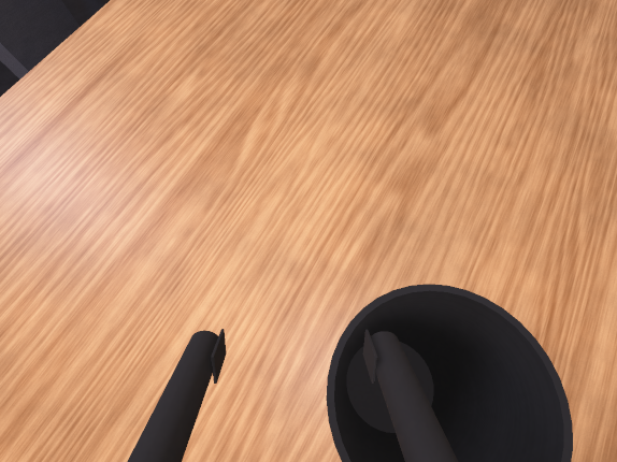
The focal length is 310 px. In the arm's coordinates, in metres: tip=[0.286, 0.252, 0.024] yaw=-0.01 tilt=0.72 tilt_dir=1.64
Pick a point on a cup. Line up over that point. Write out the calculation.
Cup: pixel (464, 386)
Spot straight below the gripper: (304, 351)
Gap right in the picture ≈ 0.089 m
Gap up in the picture ≈ -0.019 m
Picture right, in the arm's axes = (cos(yaw), sin(yaw)) = (cos(-0.01), sin(-0.01)) = (1.000, -0.010)
Picture up, in the arm's axes = (-sin(yaw), cos(yaw)) = (0.010, 1.000)
Move = gap right · picture right + gap up · picture up = 0.089 · (1.000, -0.010) + (-0.019) · (0.010, 1.000) = (0.089, -0.020) m
Goal = tip + move = (0.286, 0.252) + (0.089, -0.020) = (0.375, 0.232) m
Distance to move = √(0.089² + (-0.020)²) = 0.091 m
Lined up to begin with (within 0.02 m)? 0.091 ≥ 0.02, so no
